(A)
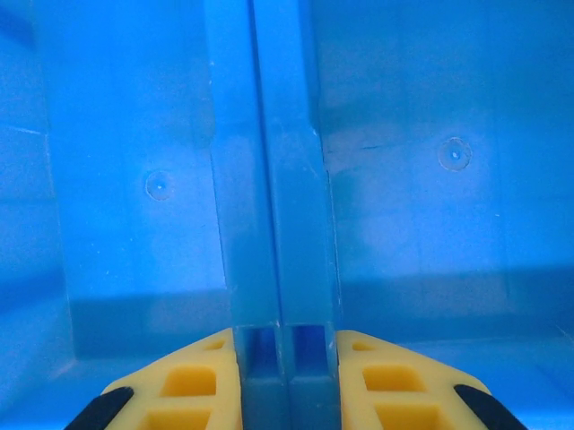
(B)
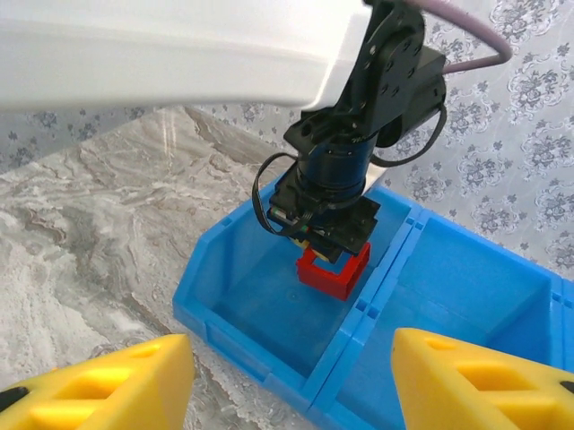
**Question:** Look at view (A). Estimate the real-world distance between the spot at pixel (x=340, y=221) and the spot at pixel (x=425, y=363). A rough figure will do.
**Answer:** 4 inches.

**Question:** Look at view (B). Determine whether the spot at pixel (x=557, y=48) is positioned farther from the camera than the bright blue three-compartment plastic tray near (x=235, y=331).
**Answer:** Yes.

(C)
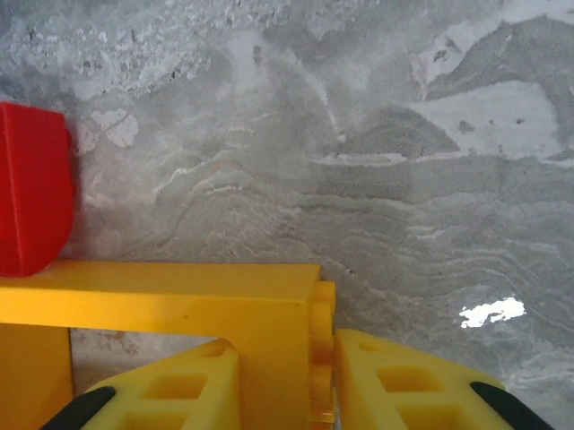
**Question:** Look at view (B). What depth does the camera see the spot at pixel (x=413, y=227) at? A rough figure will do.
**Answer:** 15 inches.

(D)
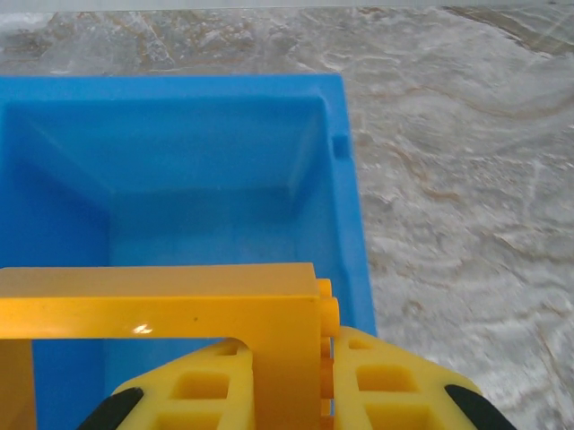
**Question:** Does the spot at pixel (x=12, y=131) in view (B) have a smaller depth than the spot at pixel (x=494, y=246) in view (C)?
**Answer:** No.

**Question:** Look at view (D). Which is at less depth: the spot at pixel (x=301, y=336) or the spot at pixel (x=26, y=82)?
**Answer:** The spot at pixel (x=301, y=336).

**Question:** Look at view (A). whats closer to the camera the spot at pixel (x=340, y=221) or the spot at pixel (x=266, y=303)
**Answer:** The spot at pixel (x=266, y=303).

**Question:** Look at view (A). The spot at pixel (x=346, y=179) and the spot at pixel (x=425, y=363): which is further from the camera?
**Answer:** The spot at pixel (x=346, y=179).

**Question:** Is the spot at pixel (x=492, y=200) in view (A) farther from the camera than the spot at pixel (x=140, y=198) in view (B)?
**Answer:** No.

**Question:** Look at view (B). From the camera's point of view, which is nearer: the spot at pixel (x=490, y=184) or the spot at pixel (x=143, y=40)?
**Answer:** The spot at pixel (x=143, y=40).

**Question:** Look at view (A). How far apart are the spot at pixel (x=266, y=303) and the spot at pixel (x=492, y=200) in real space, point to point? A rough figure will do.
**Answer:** 5 inches.

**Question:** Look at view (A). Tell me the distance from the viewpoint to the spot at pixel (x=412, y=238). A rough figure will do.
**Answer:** 6 inches.

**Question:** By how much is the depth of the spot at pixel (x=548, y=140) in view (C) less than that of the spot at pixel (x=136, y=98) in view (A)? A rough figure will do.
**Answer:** 3 inches.

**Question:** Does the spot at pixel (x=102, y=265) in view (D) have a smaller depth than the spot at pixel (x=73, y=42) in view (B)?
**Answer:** No.

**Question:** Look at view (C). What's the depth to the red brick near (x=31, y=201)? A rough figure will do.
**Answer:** 4 inches.

